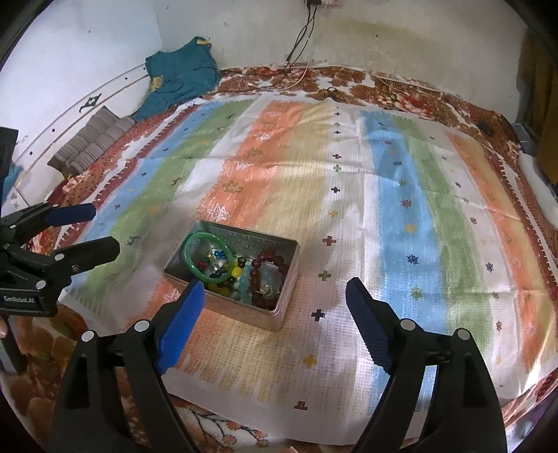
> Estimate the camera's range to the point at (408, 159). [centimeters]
43.1
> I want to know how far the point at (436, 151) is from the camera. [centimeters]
46.8
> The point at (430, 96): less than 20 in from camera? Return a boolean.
False
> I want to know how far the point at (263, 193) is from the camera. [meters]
0.387
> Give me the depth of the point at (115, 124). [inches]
24.9
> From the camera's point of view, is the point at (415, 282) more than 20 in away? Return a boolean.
False
